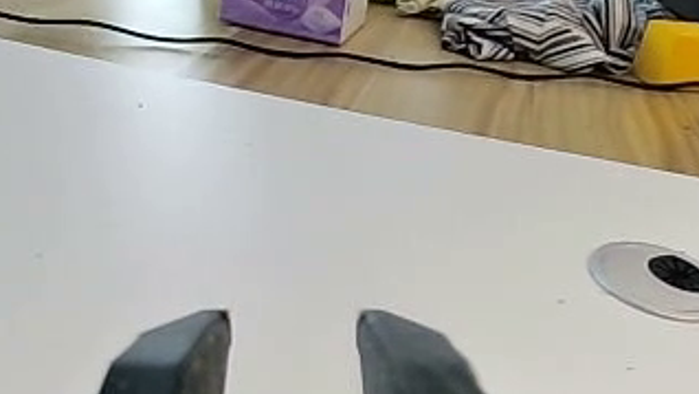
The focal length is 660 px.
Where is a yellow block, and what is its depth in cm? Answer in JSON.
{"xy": [680, 49], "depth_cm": 54.4}
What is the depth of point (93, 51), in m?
0.519
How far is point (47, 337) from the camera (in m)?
0.237
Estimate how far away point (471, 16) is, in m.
0.613
